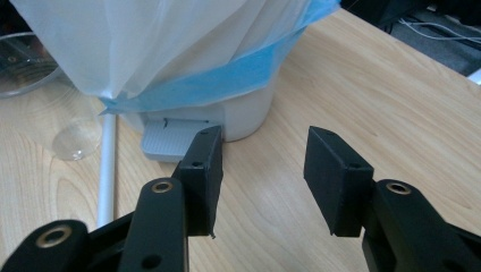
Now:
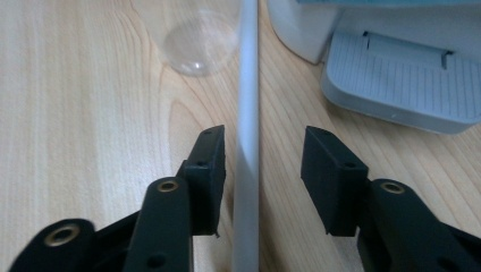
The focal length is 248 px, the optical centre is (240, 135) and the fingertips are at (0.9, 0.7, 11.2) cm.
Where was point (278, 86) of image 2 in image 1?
[130, 155]
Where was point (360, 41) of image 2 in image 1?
[161, 123]
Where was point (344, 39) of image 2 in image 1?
[152, 123]
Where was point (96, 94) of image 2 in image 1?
[1, 186]
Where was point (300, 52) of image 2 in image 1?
[140, 132]
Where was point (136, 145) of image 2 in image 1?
[32, 213]
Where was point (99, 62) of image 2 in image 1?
[2, 165]
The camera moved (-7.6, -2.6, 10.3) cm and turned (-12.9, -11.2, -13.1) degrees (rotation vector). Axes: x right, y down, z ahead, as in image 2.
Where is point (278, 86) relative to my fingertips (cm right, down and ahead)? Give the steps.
In image 1: (130, 155)
Lens distortion: small
With the camera's turn undone = (130, 155) rotated by (12.9, 11.2, 13.1) degrees = (187, 81)
Disparity in x = 187 − 278 = -91 px
Pixels from centre = 187 − 240 = -53 px
Depth = (focal length × move right − pixels from centre × move ahead) ÷ disparity = (248 × (-7.6) − (-53) × 10.3) ÷ (-91) = (-1884.8 − (-545.9)) ÷ (-91) = -1338.9 ÷ (-91) = 14.7 cm
Right of the camera = (x − centre x) × depth ÷ focal length = (278 − 240) × 14.7 ÷ 248 = 2.3 cm
Down from the camera = (y − centre y) × depth ÷ focal length = (86 − 135) × 14.7 ÷ 248 = -2.9 cm
From the fingertips = (right, down, depth) − fingertips = (2.3, -2.9, 14.7) − (0.9, 0.7, 11.2) = (1.4, -3.6, 3.5) cm
Would closing now pinch that exact spot? no
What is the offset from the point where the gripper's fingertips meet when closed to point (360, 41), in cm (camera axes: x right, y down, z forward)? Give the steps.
In image 1: (161, 123)
Lens distortion: small
With the camera's turn undone = (161, 123) rotated by (12.9, 11.2, 13.1) degrees = (221, 55)
Disparity in x = 221 − 360 = -139 px
Pixels from centre = 221 − 240 = -19 px
Depth = (focal length × move right − pixels from centre × move ahead) ÷ disparity = (248 × (-7.6) − (-19) × 10.3) ÷ (-139) = (-1884.8 − (-195.7)) ÷ (-139) = -1689.1 ÷ (-139) = 12.2 cm
Right of the camera = (x − centre x) × depth ÷ focal length = (360 − 240) × 12.2 ÷ 248 = 5.9 cm
Down from the camera = (y − centre y) × depth ÷ focal length = (41 − 135) × 12.2 ÷ 248 = -4.6 cm
From the fingertips = (right, down, depth) − fingertips = (5.9, -4.6, 12.2) − (0.9, 0.7, 11.2) = (5.0, -5.3, 1.0) cm
Would closing now pinch that exact spot? no
